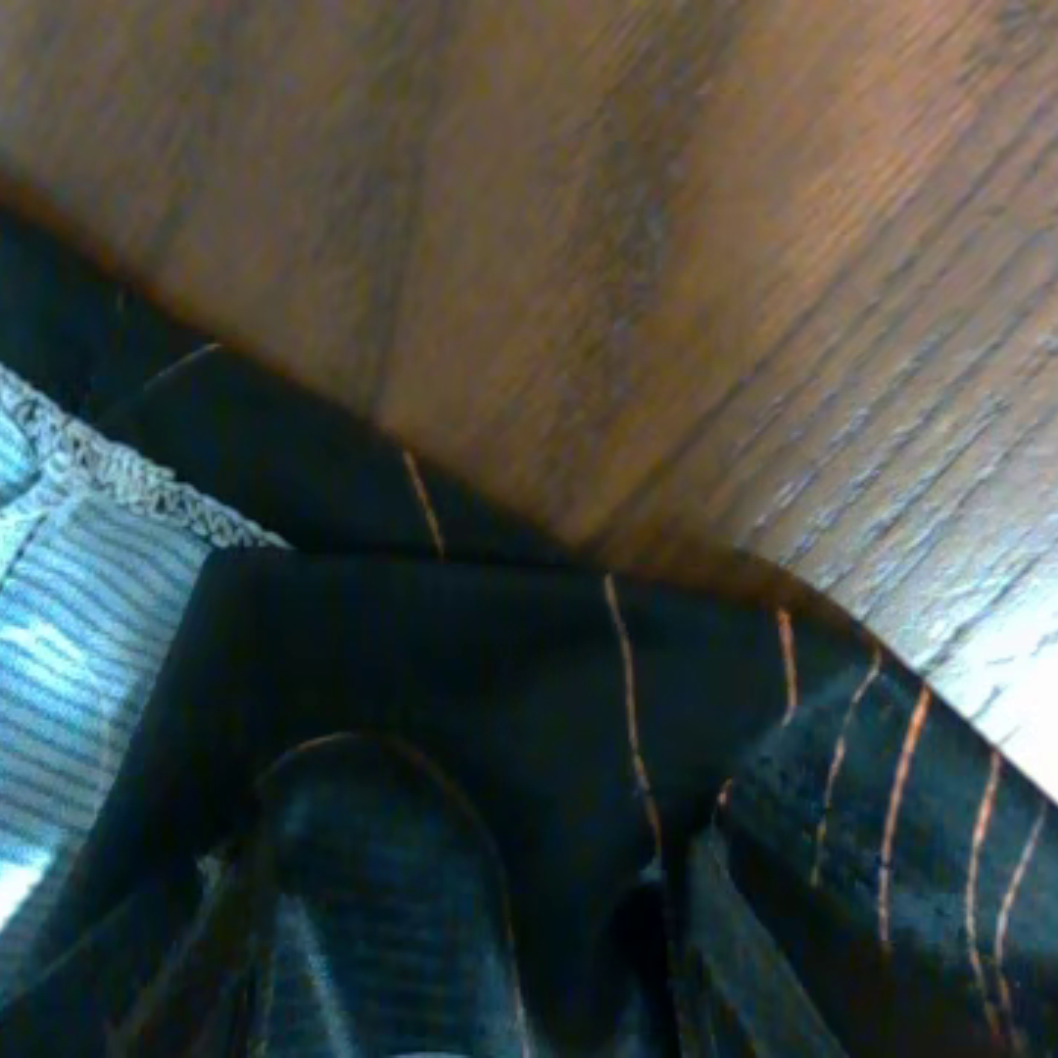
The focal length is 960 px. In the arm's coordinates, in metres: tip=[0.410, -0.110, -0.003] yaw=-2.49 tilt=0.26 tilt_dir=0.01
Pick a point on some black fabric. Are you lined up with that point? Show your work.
Black fabric: pixel (601, 794)
Where the gripper would land: (462, 875)
Gap right in the picture ≈ 0.013 m
Gap up in the picture ≈ 0.012 m
Picture right, in the arm's axes = (cos(yaw), sin(yaw)) = (cos(-2.49), sin(-2.49)) = (-0.795, -0.606)
Picture up, in the arm's axes = (-sin(yaw), cos(yaw)) = (0.606, -0.795)
Move = gap right × picture right + gap up × picture up = 0.013 × (-0.795, -0.606) + 0.012 × (0.606, -0.795) = (-0.003, -0.017) m
Target = tip + move = (0.410, -0.110) + (-0.003, -0.017) = (0.407, -0.127) m
Length of the move = √((-0.003)² + (-0.017)²) = 0.017 m
Lined up (within 0.02 m)? 0.017 < 0.02, so yes
